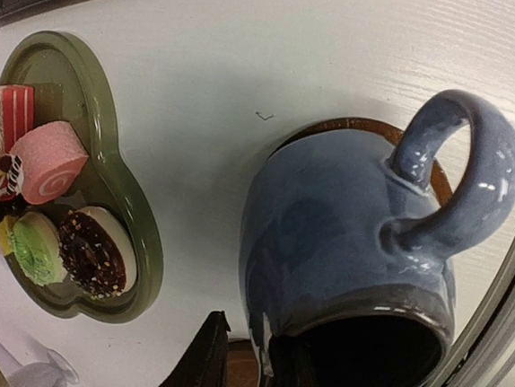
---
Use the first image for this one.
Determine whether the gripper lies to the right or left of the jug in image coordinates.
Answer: left
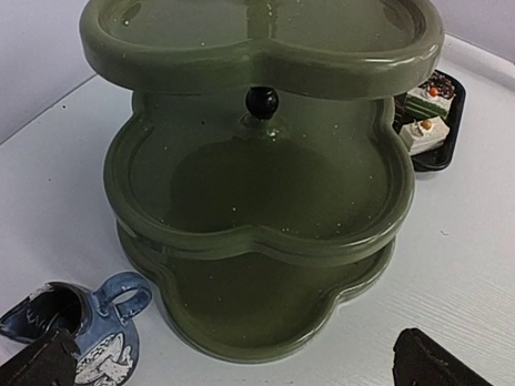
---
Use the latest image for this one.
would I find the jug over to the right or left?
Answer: left
